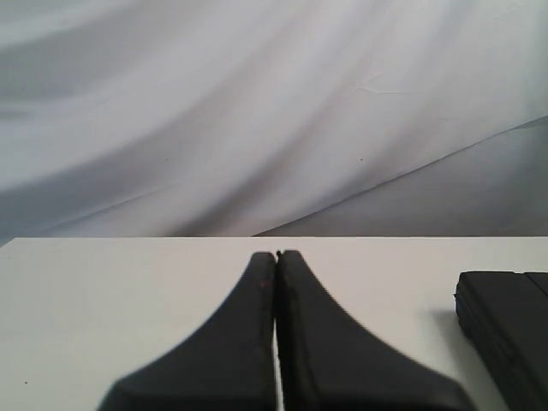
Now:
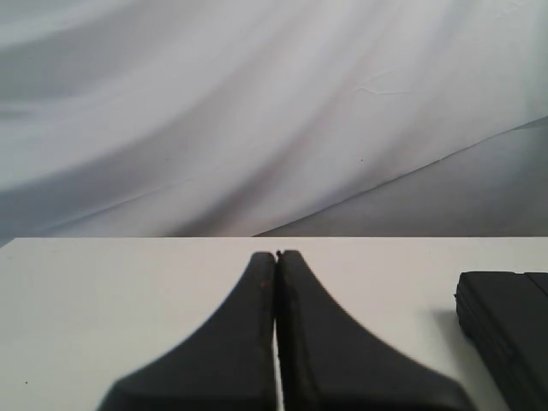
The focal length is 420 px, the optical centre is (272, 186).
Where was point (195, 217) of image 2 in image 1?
[195, 216]
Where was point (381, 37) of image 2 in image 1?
[381, 36]
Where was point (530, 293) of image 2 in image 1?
[530, 293]
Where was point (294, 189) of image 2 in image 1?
[293, 189]
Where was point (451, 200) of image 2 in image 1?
[451, 200]
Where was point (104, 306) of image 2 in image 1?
[103, 306]
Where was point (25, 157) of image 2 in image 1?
[24, 157]
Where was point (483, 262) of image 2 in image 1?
[483, 262]
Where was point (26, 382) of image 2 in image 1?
[25, 383]
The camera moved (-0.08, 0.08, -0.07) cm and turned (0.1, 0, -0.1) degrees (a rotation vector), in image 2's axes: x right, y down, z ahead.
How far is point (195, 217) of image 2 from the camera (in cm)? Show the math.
Match in image 1: (195, 216)
Lens distortion: small
Corrected for the turn = (195, 216) rotated by (-0.1, 0, 0.1) degrees = (195, 217)
Shift in x = 195 - 195 = 0 px, too small to triangulate
Depth by eye ≈ 96.3 cm
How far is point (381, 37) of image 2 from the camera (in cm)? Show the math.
Match in image 1: (381, 36)
Lens distortion: small
Corrected for the turn = (381, 36) rotated by (-0.1, 0, 0.1) degrees = (381, 37)
Shift in x = 381 - 381 = 0 px, too small to triangulate
Depth by eye ≈ 86.6 cm
